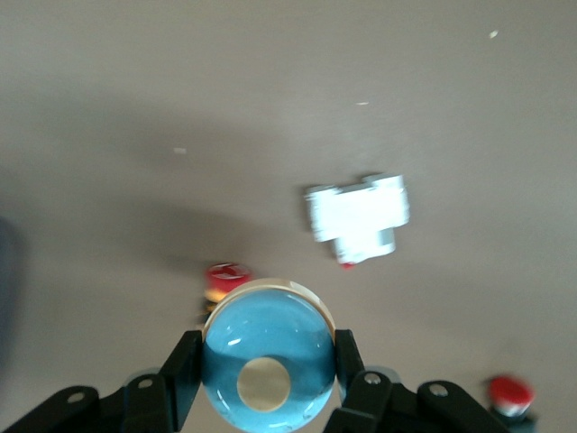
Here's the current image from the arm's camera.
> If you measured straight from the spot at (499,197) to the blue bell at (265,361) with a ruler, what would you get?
around 303 mm
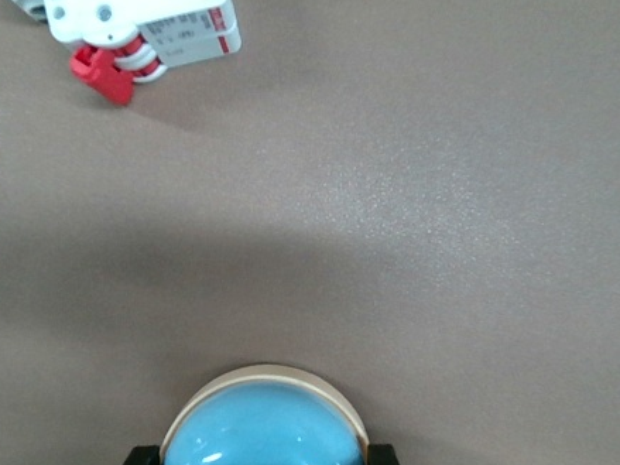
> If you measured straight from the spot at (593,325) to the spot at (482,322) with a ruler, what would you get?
around 35 mm
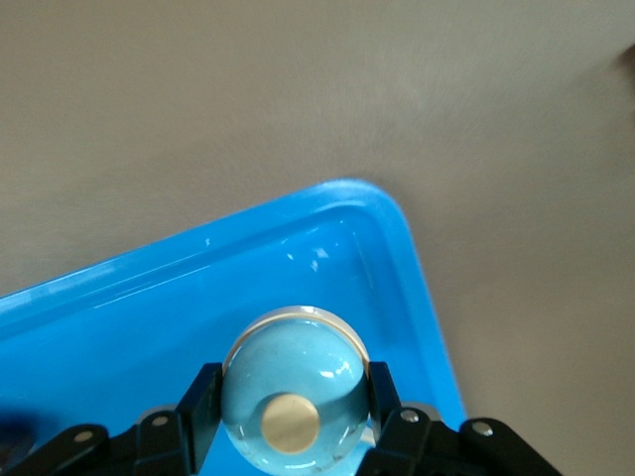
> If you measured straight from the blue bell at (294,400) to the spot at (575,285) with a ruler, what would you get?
around 234 mm
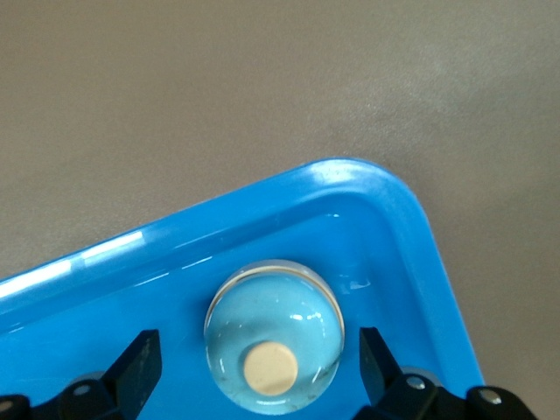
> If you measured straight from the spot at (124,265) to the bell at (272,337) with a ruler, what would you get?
around 65 mm
